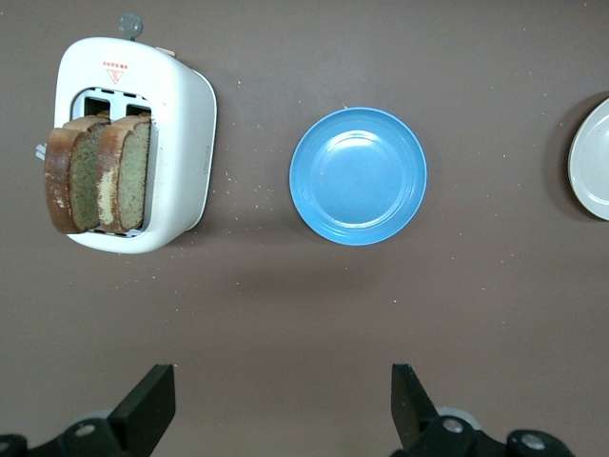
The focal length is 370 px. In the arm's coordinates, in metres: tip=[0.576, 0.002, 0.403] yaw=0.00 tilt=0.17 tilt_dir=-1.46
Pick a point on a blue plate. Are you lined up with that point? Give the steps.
Blue plate: at (358, 170)
Where the gripper would land: (295, 208)
Gap right in the picture ≈ 0.094 m
Gap up in the picture ≈ 0.051 m
Picture right, in the arm's axes = (cos(yaw), sin(yaw)) = (cos(0.00), sin(0.00)) = (1.000, 0.000)
Picture up, in the arm's axes = (-sin(yaw), cos(yaw)) = (0.000, 1.000)
Move = gap right * picture right + gap up * picture up = 0.094 * (1.000, 0.000) + 0.051 * (0.000, 1.000) = (0.094, 0.051) m
Target = tip + move = (0.576, 0.002) + (0.094, 0.051) = (0.670, 0.053) m
Length of the move = sqrt(0.094^2 + 0.051^2) = 0.107 m
Lined up (within 0.02 m)? 0.107 >= 0.02, so no
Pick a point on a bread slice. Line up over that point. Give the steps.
Bread slice: at (70, 156)
Where the gripper would land: (295, 208)
Gap right in the picture ≈ -0.186 m
Gap up in the picture ≈ 0.090 m
Picture right, in the arm's axes = (cos(yaw), sin(yaw)) = (cos(0.00), sin(0.00)) = (1.000, 0.000)
Picture up, in the arm's axes = (-sin(yaw), cos(yaw)) = (0.000, 1.000)
Move = gap right * picture right + gap up * picture up = -0.186 * (1.000, 0.000) + 0.090 * (0.000, 1.000) = (-0.186, 0.090) m
Target = tip + move = (0.576, 0.002) + (-0.186, 0.090) = (0.390, 0.092) m
Length of the move = sqrt((-0.186)^2 + 0.090^2) = 0.207 m
Lined up to begin with (within 0.02 m)? 0.207 >= 0.02, so no
